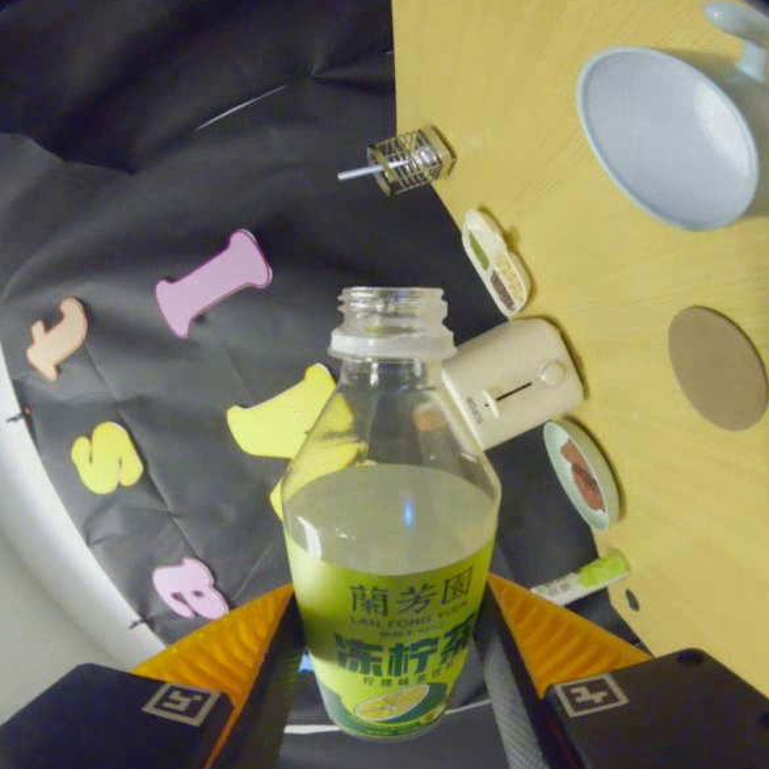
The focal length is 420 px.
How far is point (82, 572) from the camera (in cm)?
106.5
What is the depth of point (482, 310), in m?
0.779
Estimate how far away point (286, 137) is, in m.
0.738
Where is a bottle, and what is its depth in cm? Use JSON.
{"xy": [393, 487], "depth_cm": 9.7}
